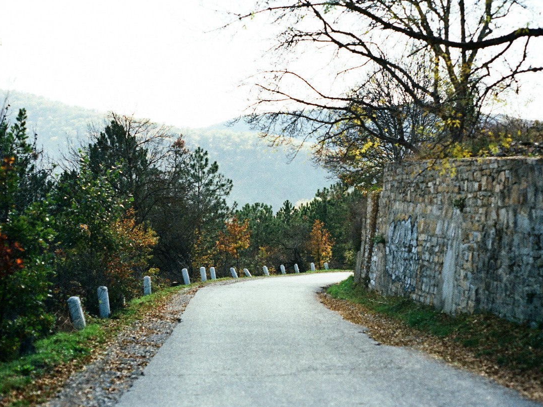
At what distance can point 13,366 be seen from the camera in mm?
7721

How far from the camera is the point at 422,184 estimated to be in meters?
14.0

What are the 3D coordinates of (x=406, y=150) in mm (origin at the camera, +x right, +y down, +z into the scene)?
(5264, -2059, 22388)

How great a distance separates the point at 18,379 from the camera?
7161 mm

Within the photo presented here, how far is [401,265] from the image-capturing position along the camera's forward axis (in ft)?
48.8

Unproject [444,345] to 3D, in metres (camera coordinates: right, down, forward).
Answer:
(2.78, 2.29, 9.26)

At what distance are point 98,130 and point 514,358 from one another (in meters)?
31.6

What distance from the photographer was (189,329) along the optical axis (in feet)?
37.3

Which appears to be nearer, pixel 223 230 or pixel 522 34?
pixel 522 34

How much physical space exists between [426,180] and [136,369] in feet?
27.9

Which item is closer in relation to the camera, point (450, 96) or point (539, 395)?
point (539, 395)

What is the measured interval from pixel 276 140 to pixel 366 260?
6127mm

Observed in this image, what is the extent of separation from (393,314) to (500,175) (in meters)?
4.57

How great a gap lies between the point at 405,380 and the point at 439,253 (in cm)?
607

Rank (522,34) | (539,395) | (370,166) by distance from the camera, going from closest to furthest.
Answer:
(539,395)
(522,34)
(370,166)

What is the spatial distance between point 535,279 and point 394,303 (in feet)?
18.7

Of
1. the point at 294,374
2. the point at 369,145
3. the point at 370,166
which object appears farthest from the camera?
the point at 370,166

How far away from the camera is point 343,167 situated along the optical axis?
27.5 meters

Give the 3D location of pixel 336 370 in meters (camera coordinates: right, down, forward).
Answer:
(0.86, 2.21, 7.63)

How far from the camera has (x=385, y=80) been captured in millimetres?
20154

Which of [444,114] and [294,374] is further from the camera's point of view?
[444,114]

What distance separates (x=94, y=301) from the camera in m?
14.6

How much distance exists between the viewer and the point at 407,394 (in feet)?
20.8
